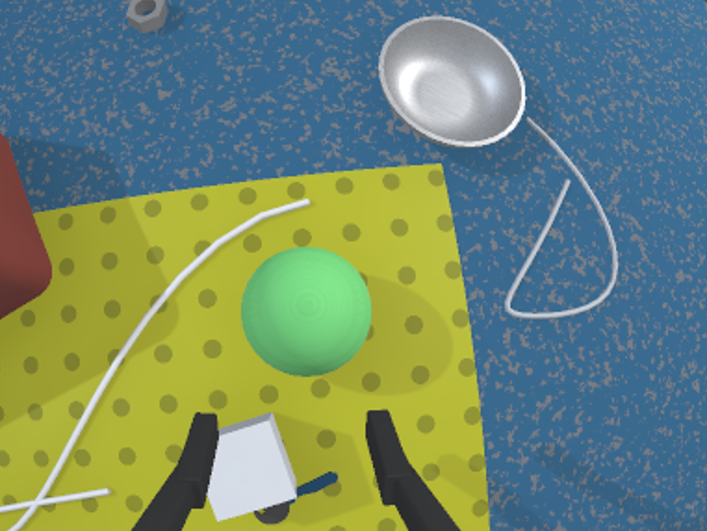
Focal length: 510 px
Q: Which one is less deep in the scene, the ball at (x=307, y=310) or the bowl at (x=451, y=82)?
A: the ball
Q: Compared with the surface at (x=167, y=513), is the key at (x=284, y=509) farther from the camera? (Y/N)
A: Y
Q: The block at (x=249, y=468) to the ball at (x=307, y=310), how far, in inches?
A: 3.3 in
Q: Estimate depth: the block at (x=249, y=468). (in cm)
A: 23.2 cm
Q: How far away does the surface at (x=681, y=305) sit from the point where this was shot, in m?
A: 0.328 m
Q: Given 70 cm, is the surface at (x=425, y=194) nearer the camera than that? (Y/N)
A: Y
